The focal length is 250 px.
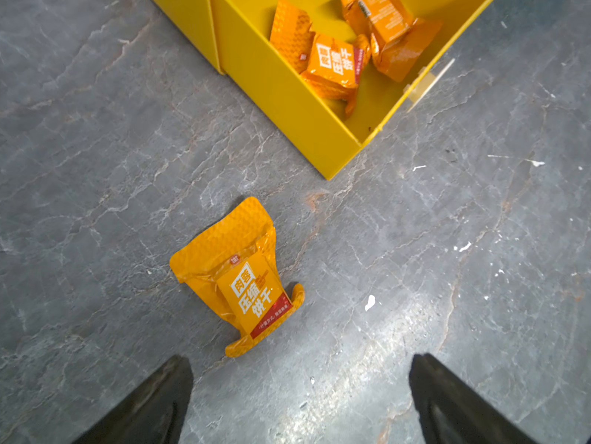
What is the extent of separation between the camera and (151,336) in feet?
0.504

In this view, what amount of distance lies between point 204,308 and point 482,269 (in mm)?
223

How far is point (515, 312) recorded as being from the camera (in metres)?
0.204

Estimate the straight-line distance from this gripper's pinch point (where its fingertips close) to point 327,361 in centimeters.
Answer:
8.5

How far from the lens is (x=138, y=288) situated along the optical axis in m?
0.157

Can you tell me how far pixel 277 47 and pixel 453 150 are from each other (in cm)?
17.3

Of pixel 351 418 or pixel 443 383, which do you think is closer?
pixel 443 383

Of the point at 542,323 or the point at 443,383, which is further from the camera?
the point at 542,323

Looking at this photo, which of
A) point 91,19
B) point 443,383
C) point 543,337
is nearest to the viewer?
point 443,383

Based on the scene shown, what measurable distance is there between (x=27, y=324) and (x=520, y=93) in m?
0.442

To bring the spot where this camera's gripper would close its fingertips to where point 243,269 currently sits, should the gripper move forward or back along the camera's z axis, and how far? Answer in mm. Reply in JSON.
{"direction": "forward", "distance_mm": 58}

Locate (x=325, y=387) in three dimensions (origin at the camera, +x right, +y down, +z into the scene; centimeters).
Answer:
(2.0, 10.4, 16.5)

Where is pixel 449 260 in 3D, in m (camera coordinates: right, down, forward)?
(0.127, 0.030, 0.202)

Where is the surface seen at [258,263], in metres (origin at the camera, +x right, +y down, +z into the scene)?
(-0.023, 0.025, 0.155)

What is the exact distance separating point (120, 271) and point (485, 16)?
0.410 metres

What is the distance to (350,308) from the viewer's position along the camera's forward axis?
0.179m

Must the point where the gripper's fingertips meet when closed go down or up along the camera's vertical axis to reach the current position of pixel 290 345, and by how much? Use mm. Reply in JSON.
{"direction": "down", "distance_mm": 26}

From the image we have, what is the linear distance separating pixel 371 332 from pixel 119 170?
20.5 centimetres

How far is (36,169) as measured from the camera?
0.159 m

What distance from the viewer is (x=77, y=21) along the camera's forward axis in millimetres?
182

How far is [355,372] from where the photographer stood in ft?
0.560

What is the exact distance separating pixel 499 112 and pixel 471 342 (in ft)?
0.683

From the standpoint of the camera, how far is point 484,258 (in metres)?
0.209

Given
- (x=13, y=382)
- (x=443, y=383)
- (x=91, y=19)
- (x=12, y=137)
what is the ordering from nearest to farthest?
(x=443, y=383) < (x=13, y=382) < (x=12, y=137) < (x=91, y=19)

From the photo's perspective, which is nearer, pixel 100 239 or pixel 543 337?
pixel 100 239

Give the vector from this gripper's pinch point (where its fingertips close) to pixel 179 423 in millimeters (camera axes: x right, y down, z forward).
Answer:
(-42, 14, -10)

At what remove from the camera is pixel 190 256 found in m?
0.164
